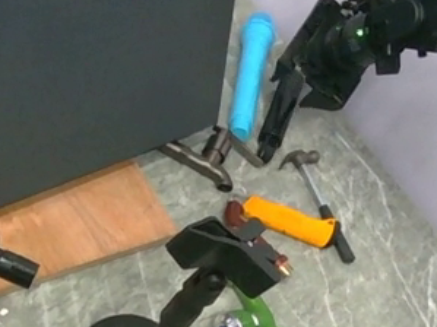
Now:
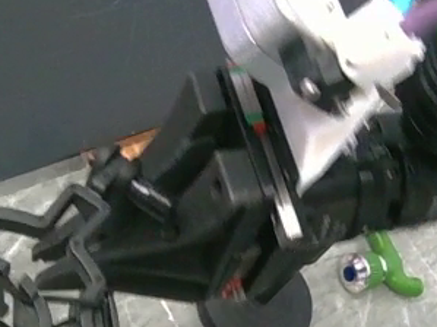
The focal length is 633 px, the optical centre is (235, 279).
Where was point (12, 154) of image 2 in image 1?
out of view
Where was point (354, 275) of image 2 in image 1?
out of view
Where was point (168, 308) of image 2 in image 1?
out of view
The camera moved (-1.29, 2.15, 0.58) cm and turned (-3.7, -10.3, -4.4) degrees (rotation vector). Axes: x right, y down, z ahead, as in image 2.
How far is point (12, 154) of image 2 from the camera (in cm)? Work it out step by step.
Match in image 1: out of view, so can't triangulate
Estimated depth ≈ 51.4 cm
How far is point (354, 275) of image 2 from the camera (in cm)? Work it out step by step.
Match in image 1: out of view, so can't triangulate
Estimated depth ≈ 60.8 cm
